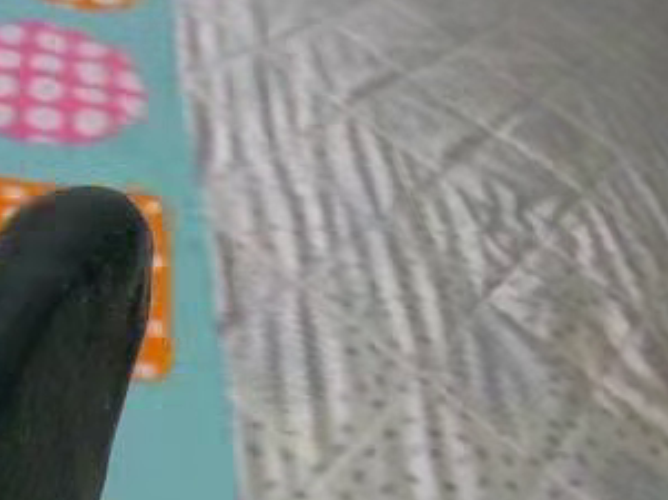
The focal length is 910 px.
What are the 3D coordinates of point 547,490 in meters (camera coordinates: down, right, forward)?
(0.135, 0.122, 0.511)

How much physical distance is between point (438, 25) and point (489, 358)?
39.7cm

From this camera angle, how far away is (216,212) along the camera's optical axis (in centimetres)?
57.5

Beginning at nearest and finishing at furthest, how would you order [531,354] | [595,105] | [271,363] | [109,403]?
[109,403], [271,363], [531,354], [595,105]

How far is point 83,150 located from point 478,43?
0.429 m

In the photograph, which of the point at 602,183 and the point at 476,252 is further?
the point at 602,183

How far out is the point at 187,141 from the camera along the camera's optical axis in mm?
608

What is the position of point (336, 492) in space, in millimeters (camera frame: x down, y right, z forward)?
(122, 3, 466)

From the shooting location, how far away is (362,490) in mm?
472

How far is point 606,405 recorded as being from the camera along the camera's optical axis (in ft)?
1.881

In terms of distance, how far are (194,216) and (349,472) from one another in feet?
0.608

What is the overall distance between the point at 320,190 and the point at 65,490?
1.788 ft

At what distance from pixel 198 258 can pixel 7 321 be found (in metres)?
0.469

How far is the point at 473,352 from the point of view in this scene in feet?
1.855

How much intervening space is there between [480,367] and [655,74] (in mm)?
533

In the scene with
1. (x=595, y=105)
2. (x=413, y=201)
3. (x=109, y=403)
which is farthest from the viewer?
(x=595, y=105)

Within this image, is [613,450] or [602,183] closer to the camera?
[613,450]

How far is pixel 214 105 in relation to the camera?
0.647 meters

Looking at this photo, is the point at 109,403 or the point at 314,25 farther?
the point at 314,25

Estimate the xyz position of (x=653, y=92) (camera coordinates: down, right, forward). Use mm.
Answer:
(-164, 335, 912)

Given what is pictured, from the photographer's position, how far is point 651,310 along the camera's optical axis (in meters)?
0.659

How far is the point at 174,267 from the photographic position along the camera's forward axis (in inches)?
20.74

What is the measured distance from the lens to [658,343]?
63.4 centimetres
